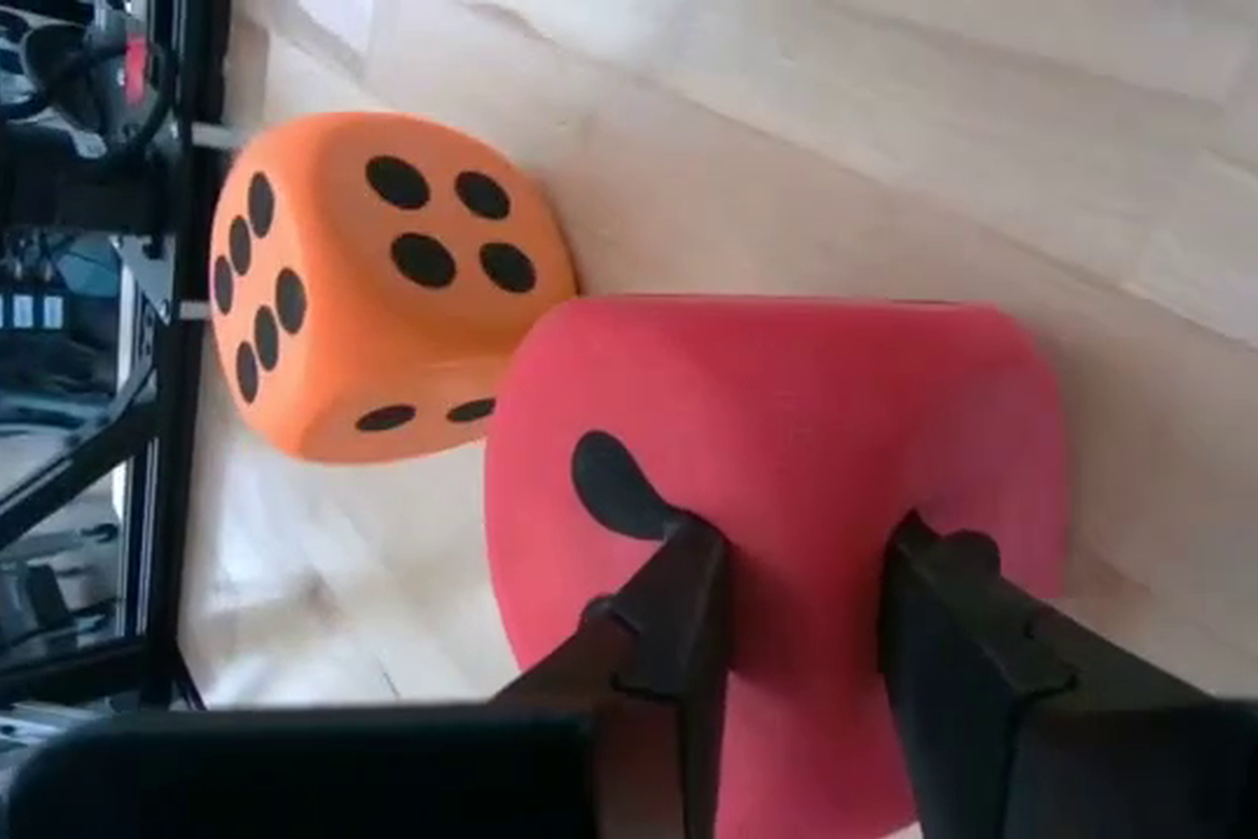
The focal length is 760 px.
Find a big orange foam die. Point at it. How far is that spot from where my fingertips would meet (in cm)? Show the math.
Where the fingertips would meet: pixel (809, 546), depth ~ 10.9 cm
Big orange foam die: pixel (394, 267), depth ~ 18.5 cm
Forward = object depth - fingertip depth = 18.5 - 10.9 = 7.6 cm
Right of the fingertips ~ -9.4 cm
Down from the fingertips ~ -5.5 cm
Total distance = sqrt(forward**2 + right**2 + down**2) = sqrt(7.6**2 + (-9.4)**2 + (-5.5)**2) = 13.3 cm
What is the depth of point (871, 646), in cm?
9.4
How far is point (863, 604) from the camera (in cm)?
9.3
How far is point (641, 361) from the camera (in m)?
0.106
